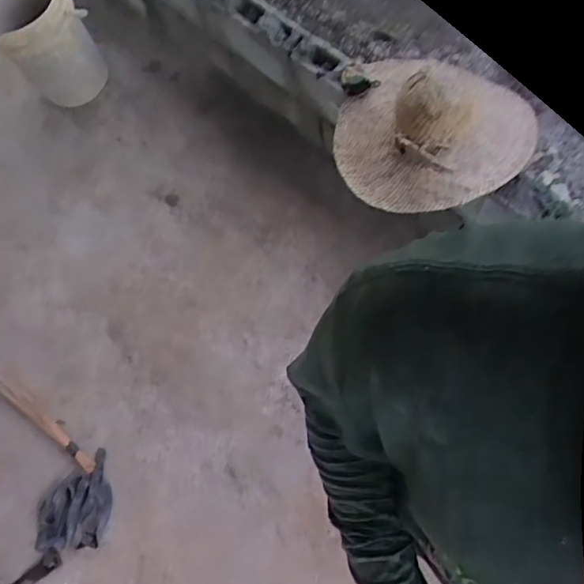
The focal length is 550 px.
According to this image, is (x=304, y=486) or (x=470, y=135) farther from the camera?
(x=304, y=486)

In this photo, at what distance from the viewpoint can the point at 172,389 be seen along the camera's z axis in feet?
5.53

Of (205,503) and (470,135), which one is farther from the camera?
(205,503)

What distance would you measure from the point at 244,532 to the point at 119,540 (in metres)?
0.41

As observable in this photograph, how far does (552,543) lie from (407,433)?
0.08 meters

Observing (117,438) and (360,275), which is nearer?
(360,275)

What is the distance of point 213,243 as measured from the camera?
1826 mm

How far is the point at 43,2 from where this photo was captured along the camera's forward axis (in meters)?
1.69

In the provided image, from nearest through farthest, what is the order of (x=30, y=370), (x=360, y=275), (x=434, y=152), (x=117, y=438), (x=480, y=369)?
(x=480, y=369)
(x=360, y=275)
(x=434, y=152)
(x=117, y=438)
(x=30, y=370)

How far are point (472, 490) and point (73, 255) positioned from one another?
1.83 m

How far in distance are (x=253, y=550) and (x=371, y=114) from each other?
1.24 m

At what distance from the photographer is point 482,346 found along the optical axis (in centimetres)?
22.6

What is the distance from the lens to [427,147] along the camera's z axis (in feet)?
4.22

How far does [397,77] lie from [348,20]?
2.147ft

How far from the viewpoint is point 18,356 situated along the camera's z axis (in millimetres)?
1921

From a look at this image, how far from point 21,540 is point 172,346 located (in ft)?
2.43

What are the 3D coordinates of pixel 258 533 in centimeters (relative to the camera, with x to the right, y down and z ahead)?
(-9.4, 68.0, 154.9)

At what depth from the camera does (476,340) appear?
0.745ft

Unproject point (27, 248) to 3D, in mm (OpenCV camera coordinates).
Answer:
(-884, -145, 1829)

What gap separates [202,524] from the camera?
168.7 centimetres

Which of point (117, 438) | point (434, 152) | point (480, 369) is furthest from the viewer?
point (117, 438)

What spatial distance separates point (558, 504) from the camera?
24.0 cm

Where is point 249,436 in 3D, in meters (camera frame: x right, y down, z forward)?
(-0.132, 0.446, 1.693)
